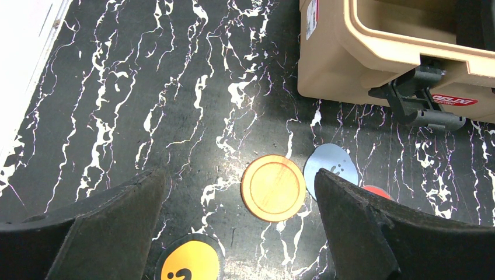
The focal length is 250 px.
Input: Tell me how wide the wooden coaster at column 272, row 184 is. I need it in inches. Round it.
Output: Approximately 4 inches.
Input: I need the actual distance from the orange black-marked coaster at column 191, row 261 to the wooden coaster at column 272, row 184, not the on-screen one. I need it in inches. Round it.
Output: Approximately 6 inches.
